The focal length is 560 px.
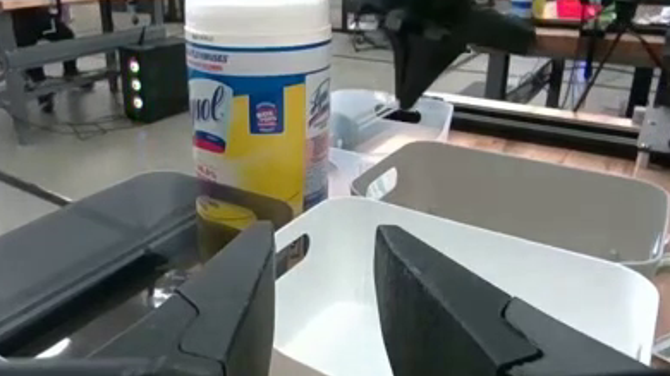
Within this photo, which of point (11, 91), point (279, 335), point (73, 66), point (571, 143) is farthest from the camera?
point (73, 66)

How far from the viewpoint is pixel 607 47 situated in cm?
170.4

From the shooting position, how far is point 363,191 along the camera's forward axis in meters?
0.439

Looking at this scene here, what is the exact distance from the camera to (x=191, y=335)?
63 millimetres

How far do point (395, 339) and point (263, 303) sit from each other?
0.079ft

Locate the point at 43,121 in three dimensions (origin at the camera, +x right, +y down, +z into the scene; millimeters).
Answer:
(-1839, -421, 3338)

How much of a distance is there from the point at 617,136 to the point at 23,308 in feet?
2.290

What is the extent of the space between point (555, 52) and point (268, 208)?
5.222 ft

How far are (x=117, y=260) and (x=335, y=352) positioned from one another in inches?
6.73

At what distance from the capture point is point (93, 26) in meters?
3.460

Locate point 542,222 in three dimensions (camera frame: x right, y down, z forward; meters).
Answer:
(0.168, 0.028, 0.476)

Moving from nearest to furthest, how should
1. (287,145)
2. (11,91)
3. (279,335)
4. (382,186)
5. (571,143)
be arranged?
(279,335) → (287,145) → (382,186) → (571,143) → (11,91)

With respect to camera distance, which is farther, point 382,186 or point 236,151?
point 382,186

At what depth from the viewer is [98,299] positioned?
0.391 metres

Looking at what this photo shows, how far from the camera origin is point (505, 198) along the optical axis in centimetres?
48.5

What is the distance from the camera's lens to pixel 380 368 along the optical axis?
0.358m

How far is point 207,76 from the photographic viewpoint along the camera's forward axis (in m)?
0.367

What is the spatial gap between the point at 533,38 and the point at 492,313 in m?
0.437

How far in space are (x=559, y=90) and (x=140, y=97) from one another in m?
2.341

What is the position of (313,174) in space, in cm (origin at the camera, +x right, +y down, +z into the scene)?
(-1.7, -1.0, 41.4)

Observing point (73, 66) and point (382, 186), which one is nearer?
point (382, 186)

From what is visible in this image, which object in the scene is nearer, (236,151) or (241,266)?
(241,266)

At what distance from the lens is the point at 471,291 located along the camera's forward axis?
0.080 m
